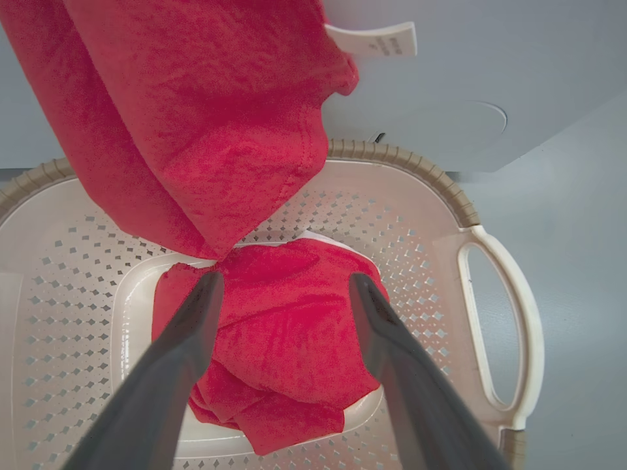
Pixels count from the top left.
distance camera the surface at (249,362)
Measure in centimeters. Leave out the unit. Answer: 19.6
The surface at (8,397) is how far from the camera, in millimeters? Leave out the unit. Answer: 165
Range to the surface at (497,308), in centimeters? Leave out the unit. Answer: 32.6
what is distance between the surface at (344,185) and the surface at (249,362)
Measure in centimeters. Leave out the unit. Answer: 12.4
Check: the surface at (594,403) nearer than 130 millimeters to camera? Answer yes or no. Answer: no
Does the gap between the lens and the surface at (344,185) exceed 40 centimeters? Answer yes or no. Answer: no
